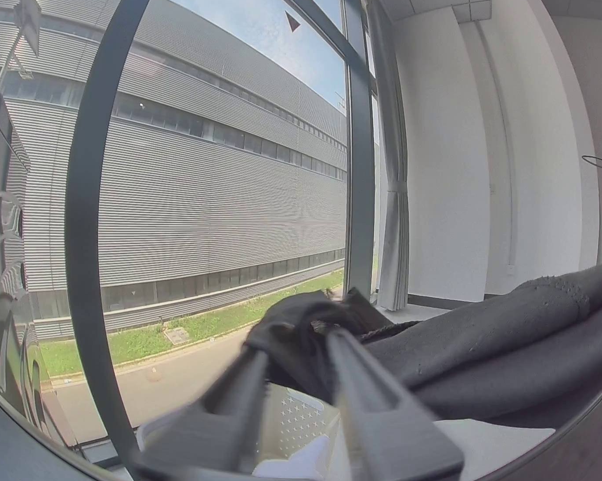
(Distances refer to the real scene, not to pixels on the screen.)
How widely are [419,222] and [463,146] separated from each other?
73.5 cm

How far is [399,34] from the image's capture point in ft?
5.398

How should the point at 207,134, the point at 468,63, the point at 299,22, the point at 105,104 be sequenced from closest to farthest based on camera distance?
the point at 105,104 < the point at 207,134 < the point at 299,22 < the point at 468,63

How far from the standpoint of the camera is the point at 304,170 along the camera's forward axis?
1029mm

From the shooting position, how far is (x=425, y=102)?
1.645 meters

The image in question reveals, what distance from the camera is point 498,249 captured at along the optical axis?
165.6 centimetres

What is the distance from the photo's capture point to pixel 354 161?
1355 millimetres

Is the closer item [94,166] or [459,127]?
[94,166]

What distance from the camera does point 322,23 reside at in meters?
1.015

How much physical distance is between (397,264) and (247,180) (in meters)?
1.264

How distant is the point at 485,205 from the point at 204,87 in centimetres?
197.4

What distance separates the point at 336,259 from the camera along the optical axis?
4.252 ft

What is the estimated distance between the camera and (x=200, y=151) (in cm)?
63.4

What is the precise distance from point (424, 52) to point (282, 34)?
1623 mm

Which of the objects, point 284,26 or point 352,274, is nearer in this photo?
point 284,26

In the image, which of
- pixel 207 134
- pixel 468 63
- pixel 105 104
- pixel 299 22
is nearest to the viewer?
pixel 105 104

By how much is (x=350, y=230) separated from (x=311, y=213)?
0.382m

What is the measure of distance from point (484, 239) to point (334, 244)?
1257 mm

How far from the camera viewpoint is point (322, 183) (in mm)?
1144

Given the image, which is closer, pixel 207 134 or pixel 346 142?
pixel 207 134

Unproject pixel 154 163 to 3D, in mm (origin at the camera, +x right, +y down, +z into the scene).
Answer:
(-393, -199, 531)

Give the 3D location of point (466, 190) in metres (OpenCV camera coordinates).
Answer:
(1.308, -0.367, 1.562)

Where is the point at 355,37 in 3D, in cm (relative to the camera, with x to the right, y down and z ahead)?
(42.2, -151.1, 131.7)
